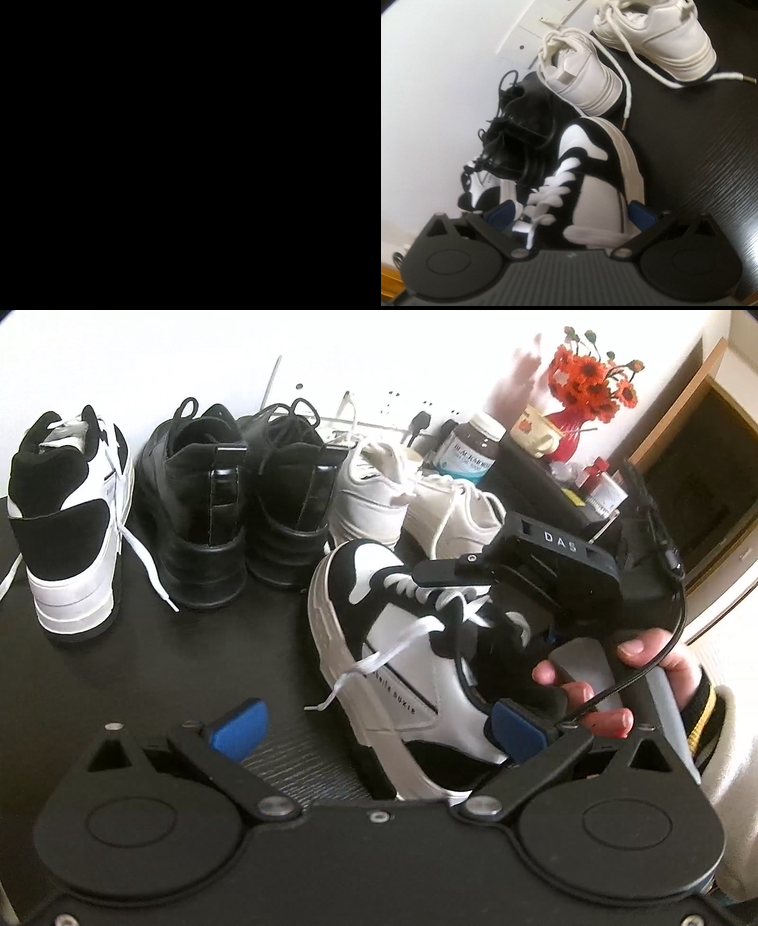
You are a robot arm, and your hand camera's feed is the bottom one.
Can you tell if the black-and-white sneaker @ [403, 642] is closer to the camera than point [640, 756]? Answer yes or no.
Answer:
no
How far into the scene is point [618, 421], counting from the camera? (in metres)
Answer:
Depth: 1.033 metres.
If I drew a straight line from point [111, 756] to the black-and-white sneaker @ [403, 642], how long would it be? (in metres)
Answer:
Looks like 0.172 metres.
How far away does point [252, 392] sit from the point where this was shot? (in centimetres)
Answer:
About 38.1 centimetres from the camera.
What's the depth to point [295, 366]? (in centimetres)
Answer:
38.4 centimetres or so.
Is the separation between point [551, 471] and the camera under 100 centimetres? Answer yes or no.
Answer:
yes
